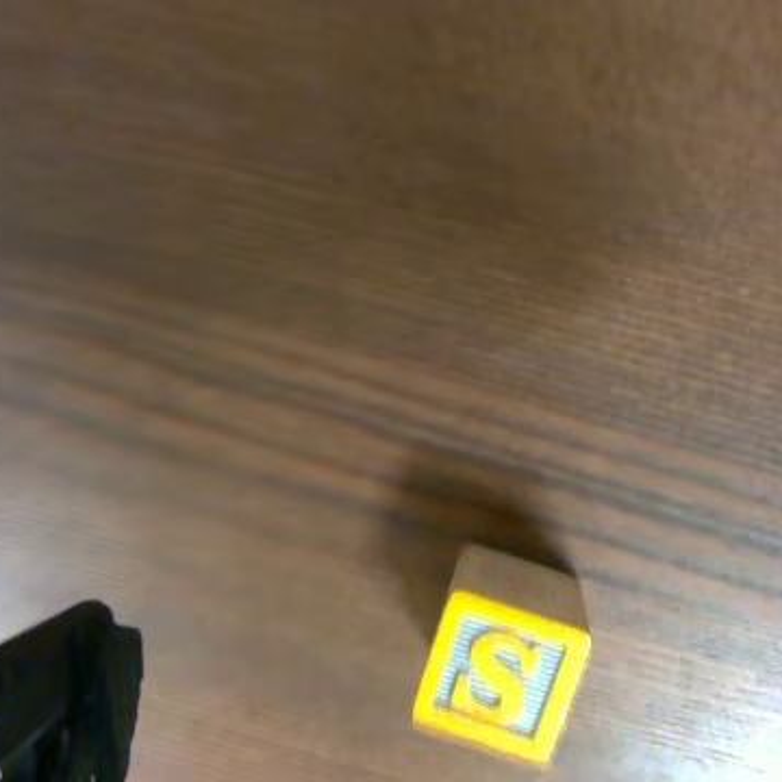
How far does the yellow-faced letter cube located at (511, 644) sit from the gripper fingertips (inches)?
0.8in
